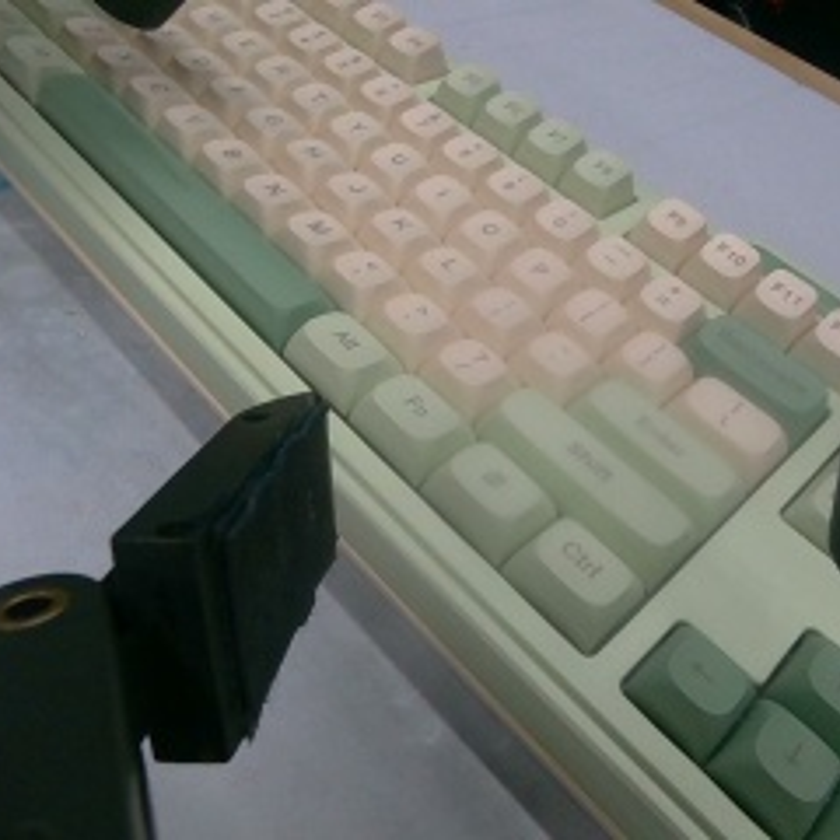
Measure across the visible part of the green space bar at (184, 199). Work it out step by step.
True span ≈ 1.7 cm
Opposite edges: (155, 229), (202, 182)
Span in pixels = √((202 − 155)² + (229 − 182)²) = 66 px
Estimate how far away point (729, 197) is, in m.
0.31
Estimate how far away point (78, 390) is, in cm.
17.7
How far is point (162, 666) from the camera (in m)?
0.07
